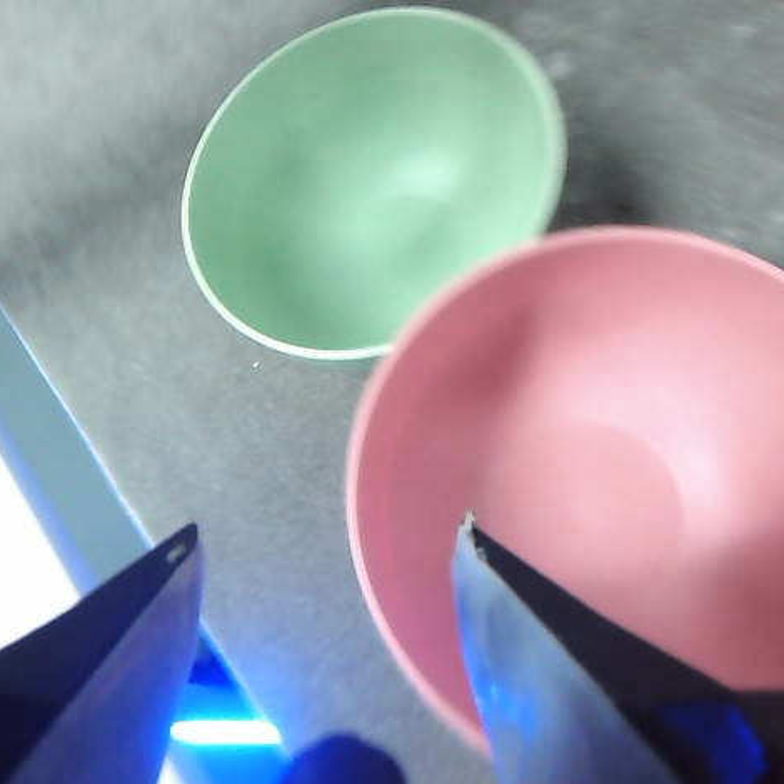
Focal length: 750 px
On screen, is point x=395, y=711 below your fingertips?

yes

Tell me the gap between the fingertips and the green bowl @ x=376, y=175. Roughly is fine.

approximately 10 inches

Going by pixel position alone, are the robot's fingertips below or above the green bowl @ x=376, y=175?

below

